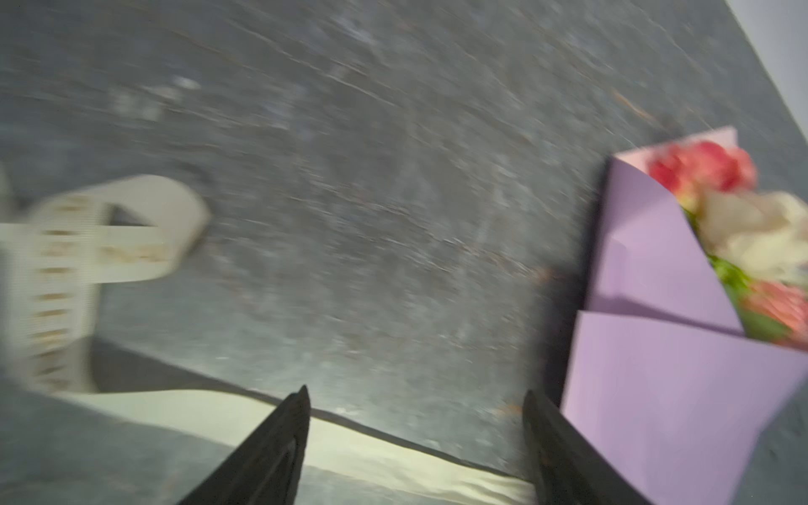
Give the lateral move that would center the gripper on the blooms seen at x=743, y=227.
Right 24.2 cm
Along the approach axis only, how far from the fingertips to the blooms seen at x=743, y=227?
12.4 cm
vertical gripper-frame offset to the blooms seen at x=743, y=227?
Up 0.9 cm
